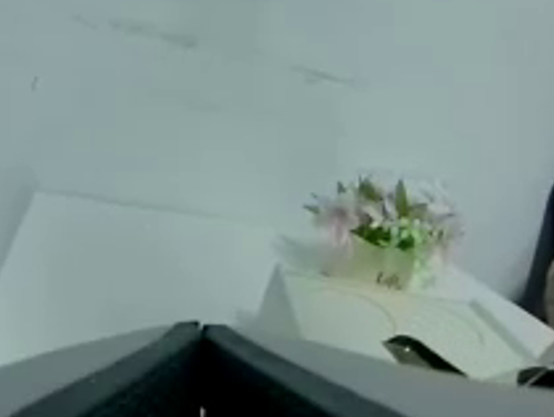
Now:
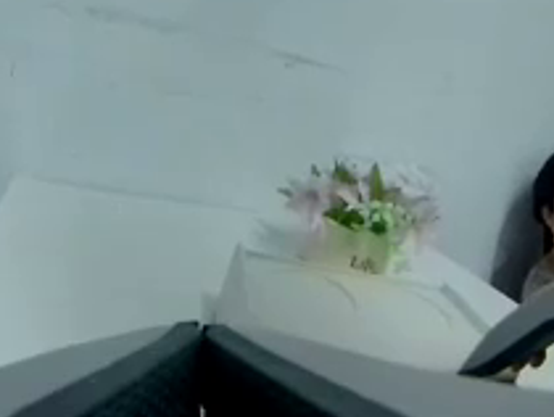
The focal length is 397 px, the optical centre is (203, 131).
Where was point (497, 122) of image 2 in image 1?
[509, 137]
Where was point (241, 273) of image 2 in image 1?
[284, 294]
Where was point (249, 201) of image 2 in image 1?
[270, 217]
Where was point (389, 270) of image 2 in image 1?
[414, 286]
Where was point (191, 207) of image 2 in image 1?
[211, 222]
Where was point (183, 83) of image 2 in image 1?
[205, 97]
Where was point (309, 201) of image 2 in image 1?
[338, 218]
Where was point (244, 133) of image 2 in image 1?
[264, 148]
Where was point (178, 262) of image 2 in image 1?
[205, 280]
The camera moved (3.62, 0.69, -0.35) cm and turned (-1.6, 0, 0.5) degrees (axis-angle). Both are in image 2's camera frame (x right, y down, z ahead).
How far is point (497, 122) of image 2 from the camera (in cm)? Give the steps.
Match in image 1: (509, 137)
Lens distortion: too large to triangulate
Depth by eye ≈ 83.6 cm
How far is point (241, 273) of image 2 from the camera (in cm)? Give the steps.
Match in image 1: (284, 294)
Lens distortion: too large to triangulate
Depth by eye ≈ 34.7 cm
